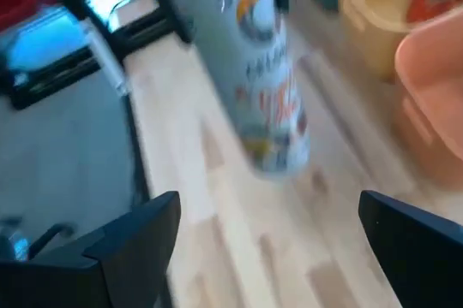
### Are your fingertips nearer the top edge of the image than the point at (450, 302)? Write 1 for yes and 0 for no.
1

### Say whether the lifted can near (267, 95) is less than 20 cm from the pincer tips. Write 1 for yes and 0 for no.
1

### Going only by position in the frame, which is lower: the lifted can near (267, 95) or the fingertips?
the fingertips

